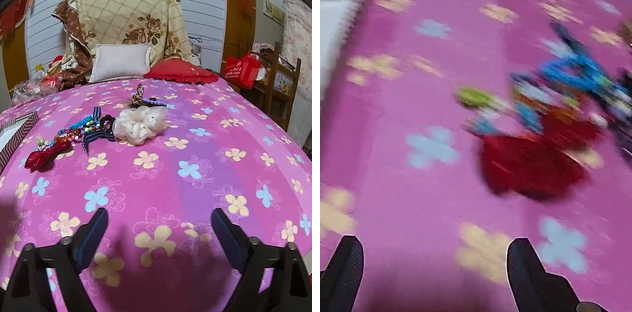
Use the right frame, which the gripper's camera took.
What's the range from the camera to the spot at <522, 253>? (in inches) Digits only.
3.9
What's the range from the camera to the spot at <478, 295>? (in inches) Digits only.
7.4
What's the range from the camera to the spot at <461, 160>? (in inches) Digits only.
9.7
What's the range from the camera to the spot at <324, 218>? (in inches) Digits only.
7.9
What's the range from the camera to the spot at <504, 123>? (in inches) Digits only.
10.9
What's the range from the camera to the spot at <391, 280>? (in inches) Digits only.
7.3
